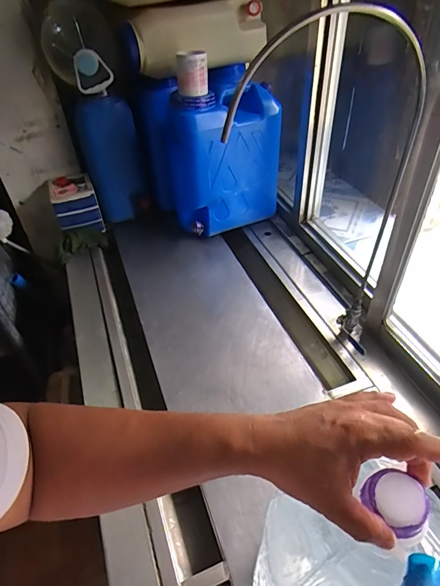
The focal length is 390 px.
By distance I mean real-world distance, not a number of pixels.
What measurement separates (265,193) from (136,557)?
1.00 m

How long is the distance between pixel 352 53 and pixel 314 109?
0.46 meters

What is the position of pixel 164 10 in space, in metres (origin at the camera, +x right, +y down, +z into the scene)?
(-0.155, -0.785, 1.085)

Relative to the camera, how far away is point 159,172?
1.23 meters

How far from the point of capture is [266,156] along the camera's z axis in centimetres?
116.7

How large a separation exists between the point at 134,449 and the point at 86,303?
0.80 m

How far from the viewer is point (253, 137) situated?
1097mm

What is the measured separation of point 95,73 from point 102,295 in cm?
56.5

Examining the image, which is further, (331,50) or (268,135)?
(268,135)

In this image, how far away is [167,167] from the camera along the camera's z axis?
1216mm

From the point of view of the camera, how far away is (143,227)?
1.33 meters

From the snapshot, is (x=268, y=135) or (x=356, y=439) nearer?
(x=356, y=439)

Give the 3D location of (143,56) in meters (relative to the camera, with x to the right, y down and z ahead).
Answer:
(-0.201, -0.620, 1.024)

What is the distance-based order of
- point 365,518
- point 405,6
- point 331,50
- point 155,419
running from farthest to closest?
point 405,6, point 331,50, point 155,419, point 365,518

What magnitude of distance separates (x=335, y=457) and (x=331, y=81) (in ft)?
3.16

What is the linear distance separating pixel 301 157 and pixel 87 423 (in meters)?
0.98

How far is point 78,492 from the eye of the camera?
0.32 meters

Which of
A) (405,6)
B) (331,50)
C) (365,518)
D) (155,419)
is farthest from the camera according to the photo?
(405,6)

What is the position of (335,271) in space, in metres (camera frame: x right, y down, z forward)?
(0.324, -0.060, 1.094)

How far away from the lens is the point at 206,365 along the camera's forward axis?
903 mm

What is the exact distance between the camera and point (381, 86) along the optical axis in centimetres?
124.4

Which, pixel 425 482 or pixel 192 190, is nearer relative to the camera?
pixel 425 482

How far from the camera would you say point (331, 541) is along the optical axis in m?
0.56
